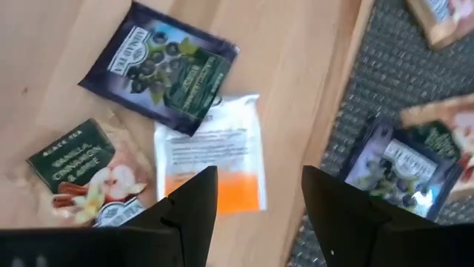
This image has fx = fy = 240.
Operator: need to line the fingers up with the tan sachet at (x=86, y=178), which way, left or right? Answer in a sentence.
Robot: It's left for the tan sachet at (x=86, y=178).
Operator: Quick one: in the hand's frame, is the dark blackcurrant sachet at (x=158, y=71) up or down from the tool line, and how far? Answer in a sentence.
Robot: It's 39 mm up in the gripper's frame.
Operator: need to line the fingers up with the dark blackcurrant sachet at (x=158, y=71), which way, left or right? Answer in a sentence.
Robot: It's left for the dark blackcurrant sachet at (x=158, y=71).
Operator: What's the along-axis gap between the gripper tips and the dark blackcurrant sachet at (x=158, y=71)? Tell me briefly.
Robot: Around 55 mm to go.
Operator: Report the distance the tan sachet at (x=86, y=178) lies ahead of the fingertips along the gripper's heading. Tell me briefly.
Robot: 26 mm or so.
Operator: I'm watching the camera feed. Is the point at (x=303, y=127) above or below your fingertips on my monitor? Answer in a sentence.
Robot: In the picture, the point at (x=303, y=127) is above the fingertips.
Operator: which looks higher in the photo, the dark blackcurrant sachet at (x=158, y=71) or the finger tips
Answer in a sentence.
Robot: In the photo, the dark blackcurrant sachet at (x=158, y=71) appears higher than the finger tips.
